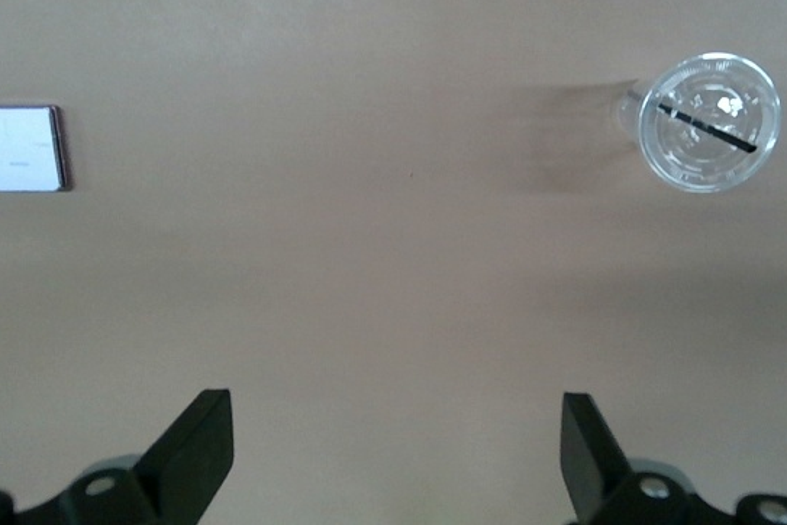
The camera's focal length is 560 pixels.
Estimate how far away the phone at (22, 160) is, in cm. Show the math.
Physical size ≈ 8.6 cm
Edge pixels: (16, 106), (26, 191)
Size in the image = √((26 - 16)² + (191 - 106)²) = 86 px
Distance = focal length · physical size / size in the image = 560 · 8.6 / 86 = 56.0 cm
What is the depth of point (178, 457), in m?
0.12
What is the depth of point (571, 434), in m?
0.14
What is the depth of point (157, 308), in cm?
61.0
